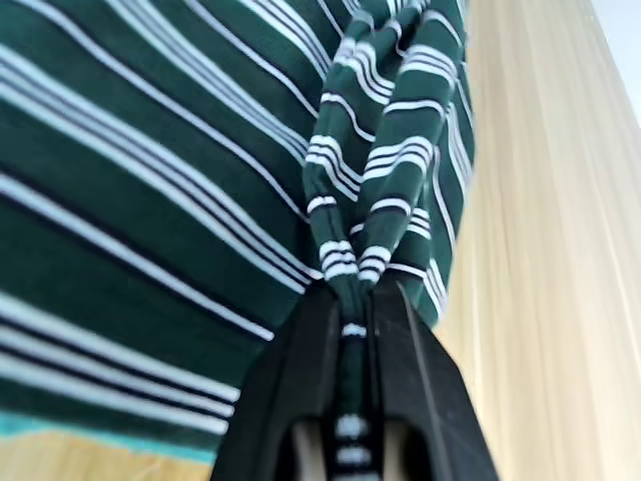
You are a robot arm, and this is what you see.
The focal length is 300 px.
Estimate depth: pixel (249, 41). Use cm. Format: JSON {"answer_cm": 12.3}
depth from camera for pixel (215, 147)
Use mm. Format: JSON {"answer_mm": 113}
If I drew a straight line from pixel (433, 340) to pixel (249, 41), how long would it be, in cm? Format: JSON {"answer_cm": 13.1}
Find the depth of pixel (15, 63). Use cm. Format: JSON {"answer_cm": 8.9}
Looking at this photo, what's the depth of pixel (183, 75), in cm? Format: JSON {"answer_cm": 11.3}
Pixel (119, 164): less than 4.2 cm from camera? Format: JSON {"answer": false}
